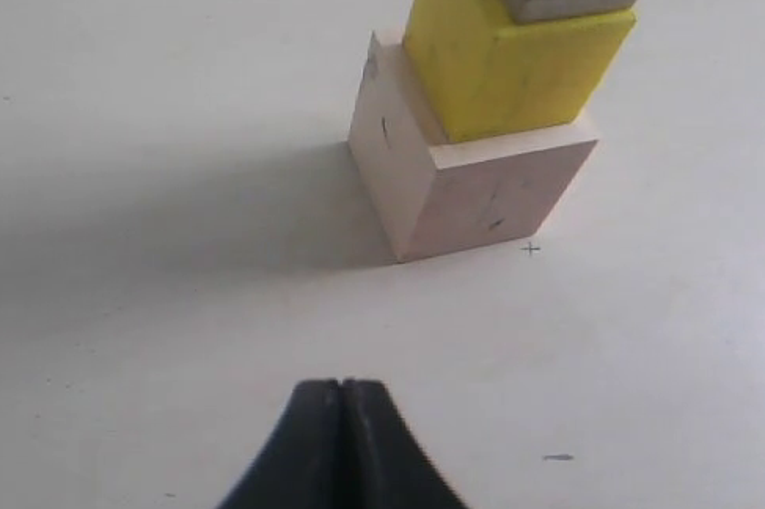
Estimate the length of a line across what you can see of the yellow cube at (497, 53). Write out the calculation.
Actual size ~ 8.2 cm
Endpoints: (412, 12), (588, 98)
Size in the image = sqrt((588 - 412)**2 + (98 - 12)**2) = 196 px
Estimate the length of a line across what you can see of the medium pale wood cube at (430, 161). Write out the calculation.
Actual size ~ 10.7 cm
Endpoints: (352, 127), (549, 213)
Size in the image = sqrt((549 - 352)**2 + (213 - 127)**2) = 215 px
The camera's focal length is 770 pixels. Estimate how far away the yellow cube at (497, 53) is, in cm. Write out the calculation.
Distance from the camera = focal length * actual size / size in the image = 770 * 8.2 / 196 = 32.2 cm
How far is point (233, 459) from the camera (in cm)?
31.3
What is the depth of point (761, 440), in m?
0.356
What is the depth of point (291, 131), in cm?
41.3
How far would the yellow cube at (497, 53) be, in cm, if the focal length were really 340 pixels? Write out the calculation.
Distance from the camera = focal length * actual size / size in the image = 340 * 8.2 / 196 = 14.2 cm
